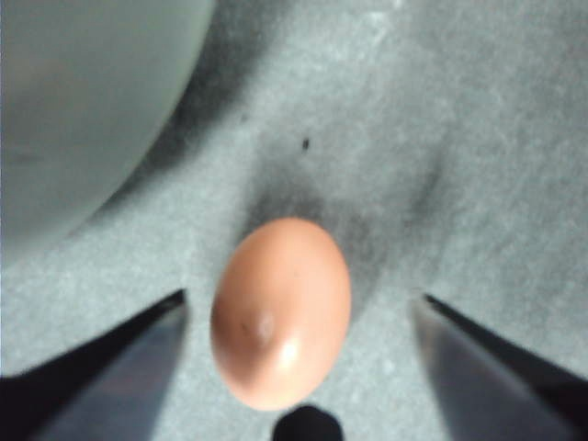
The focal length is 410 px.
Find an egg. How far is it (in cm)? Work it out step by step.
Position in the image: (282, 299)
Opposite edges: (255, 408), (305, 221)
Span in the image = sqrt((305 - 255)^2 + (408 - 221)^2) = 194 px
Physical span ≈ 6.0 cm
Depth = focal length * physical span / span in the image = 410 * 6.0 / 194 = 12.7 cm
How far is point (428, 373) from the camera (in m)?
0.12
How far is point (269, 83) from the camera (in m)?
0.15
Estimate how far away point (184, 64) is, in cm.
12.4
